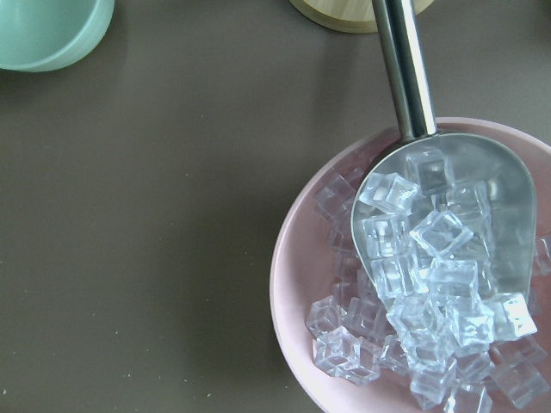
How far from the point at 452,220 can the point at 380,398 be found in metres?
0.137

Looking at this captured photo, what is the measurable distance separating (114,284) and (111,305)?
20 millimetres

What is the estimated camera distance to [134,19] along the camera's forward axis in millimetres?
340

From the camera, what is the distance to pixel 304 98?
32.8cm

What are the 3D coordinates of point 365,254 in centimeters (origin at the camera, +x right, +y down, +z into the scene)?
(5.3, 2.9, 23.6)

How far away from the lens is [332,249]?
312 mm

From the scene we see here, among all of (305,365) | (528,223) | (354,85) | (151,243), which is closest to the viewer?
(528,223)

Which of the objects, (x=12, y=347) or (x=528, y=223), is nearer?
(x=528, y=223)

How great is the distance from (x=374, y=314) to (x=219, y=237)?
0.142 m

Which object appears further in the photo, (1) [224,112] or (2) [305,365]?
(1) [224,112]

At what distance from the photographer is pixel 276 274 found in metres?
0.240

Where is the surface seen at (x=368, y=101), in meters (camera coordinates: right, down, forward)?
(0.074, -0.084, 0.323)

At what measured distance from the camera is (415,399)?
10.82 inches

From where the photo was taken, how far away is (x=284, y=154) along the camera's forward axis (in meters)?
0.331

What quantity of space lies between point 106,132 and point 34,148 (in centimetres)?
6.9

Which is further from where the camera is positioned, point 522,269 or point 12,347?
point 12,347

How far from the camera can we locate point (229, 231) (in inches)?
13.33

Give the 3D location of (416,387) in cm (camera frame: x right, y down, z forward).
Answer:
(9.0, 11.7, 25.5)

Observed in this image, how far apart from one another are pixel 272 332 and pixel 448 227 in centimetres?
17.9

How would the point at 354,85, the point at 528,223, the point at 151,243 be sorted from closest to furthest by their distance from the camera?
the point at 528,223 → the point at 354,85 → the point at 151,243

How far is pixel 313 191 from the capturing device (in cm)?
24.6

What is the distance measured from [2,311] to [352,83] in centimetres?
37.1

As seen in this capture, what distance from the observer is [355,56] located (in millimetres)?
323
